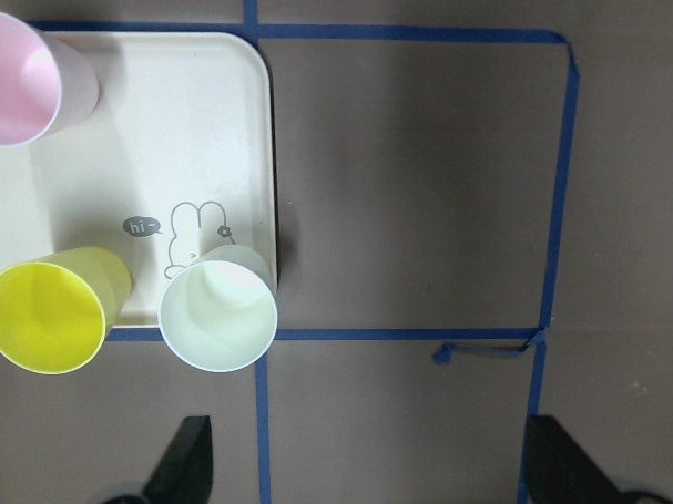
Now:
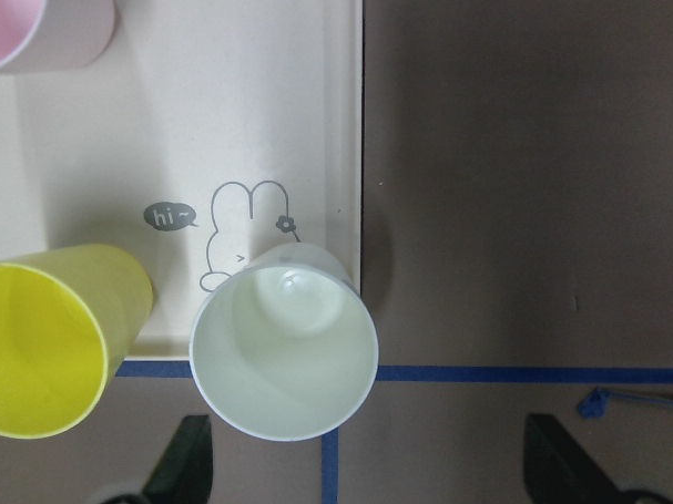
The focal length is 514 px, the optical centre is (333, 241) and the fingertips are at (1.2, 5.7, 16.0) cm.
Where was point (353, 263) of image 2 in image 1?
[271, 258]
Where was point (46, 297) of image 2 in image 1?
[58, 284]
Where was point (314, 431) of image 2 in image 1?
[241, 365]
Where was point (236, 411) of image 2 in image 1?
[191, 355]
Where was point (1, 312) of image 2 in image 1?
[28, 295]
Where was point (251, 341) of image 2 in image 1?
[200, 312]
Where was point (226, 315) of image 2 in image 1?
[183, 295]
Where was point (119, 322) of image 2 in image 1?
[110, 300]
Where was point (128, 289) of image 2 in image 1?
[115, 278]
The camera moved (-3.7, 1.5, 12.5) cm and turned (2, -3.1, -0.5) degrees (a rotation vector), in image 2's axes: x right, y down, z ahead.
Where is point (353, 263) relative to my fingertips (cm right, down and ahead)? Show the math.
Match in image 1: (271, 258)
Lens distortion: small
With the camera's turn undone = (271, 258) rotated by (-2, 3.1, 0.5) degrees = (299, 275)
Disparity in x = 299 - 353 = -54 px
Pixels from centre = 299 - 333 = -34 px
Depth = (focal length * move right - pixels from centre * move ahead) / disparity = (514 * (-3.7) - (-34) * 12.5) / (-54) = (-1901.8 - (-425)) / (-54) = -1476.8 / (-54) = 27.3 cm
Right of the camera = (x - centre x) * depth / focal length = (353 - 333) * 27.3 / 514 = 1.1 cm
Down from the camera = (y - centre y) * depth / focal length = (263 - 241) * 27.3 / 514 = 1.2 cm
Offset = (right, down, depth) - fingertips = (1.1, 1.2, 27.3) - (1.2, 5.7, 16.0) = (-0.1, -4.5, 11.3) cm
If I closed now, would that point be between the fingertips? no
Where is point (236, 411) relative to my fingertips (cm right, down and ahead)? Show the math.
Match in image 1: (191, 355)
Lens distortion: small
With the camera's turn undone = (191, 355) rotated by (-2, 3.1, 0.5) degrees = (218, 371)
Disparity in y = 371 - 411 = -40 px
Pixels from centre = 371 - 241 = 130 px
Depth = (focal length * move down - pixels from centre * move ahead) / disparity = (514 * 1.5 - 130 * 12.5) / (-40) = (771 - 1625) / (-40) = -854 / (-40) = 21.4 cm
Right of the camera = (x - centre x) * depth / focal length = (236 - 333) * 21.4 / 514 = -4.0 cm
Down from the camera = (y - centre y) * depth / focal length = (411 - 241) * 21.4 / 514 = 7.1 cm
Offset = (right, down, depth) - fingertips = (-4.0, 7.1, 21.4) - (1.2, 5.7, 16.0) = (-5.2, 1.4, 5.4) cm
If I closed now, would that point be between the fingertips? no
